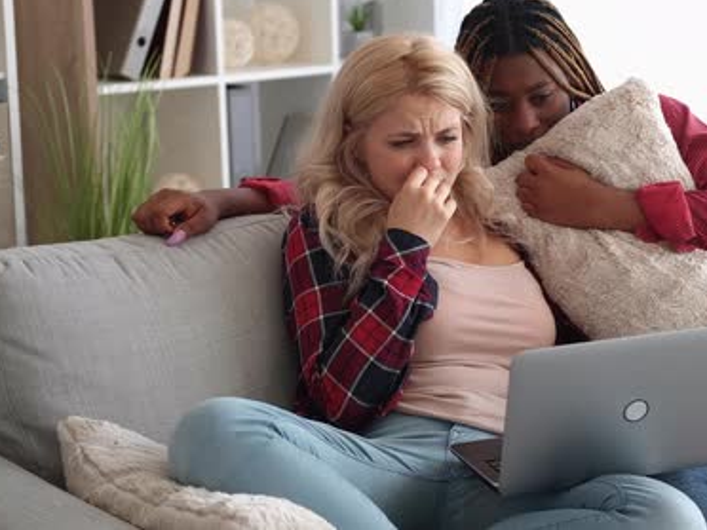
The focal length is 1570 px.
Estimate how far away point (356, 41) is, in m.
3.994
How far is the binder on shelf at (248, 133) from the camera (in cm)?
372.1
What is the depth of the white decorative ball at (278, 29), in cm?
375.0
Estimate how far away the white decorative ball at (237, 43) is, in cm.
362.1
